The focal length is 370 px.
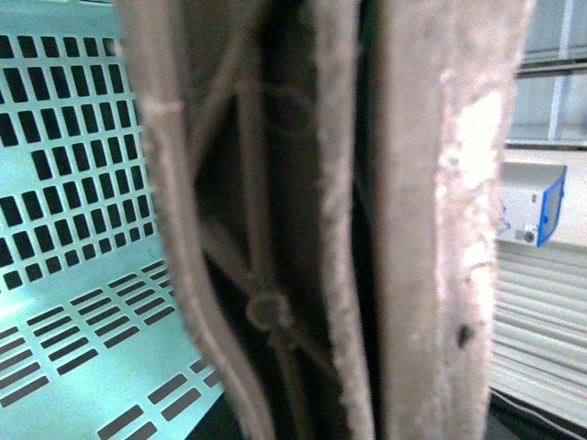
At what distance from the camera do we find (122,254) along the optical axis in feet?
1.02

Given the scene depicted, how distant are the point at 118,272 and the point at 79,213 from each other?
0.06 metres

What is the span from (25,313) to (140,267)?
0.09 m

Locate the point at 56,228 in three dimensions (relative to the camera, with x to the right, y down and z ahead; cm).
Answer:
(-17.7, 0.3, 27.1)

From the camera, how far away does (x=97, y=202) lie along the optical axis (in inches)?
11.30

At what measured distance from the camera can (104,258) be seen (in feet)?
0.99

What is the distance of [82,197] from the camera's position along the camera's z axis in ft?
0.91

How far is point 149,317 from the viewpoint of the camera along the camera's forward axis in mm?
267

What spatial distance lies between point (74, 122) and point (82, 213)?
6.8 cm

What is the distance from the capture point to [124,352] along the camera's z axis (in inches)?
9.43

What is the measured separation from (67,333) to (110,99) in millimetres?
172

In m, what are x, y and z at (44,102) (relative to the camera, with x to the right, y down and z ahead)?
(-0.166, -0.082, 0.242)

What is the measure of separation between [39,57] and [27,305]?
17.5cm

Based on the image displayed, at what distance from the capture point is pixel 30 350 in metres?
0.24

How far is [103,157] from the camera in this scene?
11.03 inches

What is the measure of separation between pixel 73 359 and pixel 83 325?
32 millimetres

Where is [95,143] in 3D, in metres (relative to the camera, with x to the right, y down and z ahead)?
(-0.148, -0.061, 0.273)

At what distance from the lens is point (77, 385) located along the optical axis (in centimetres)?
21.8
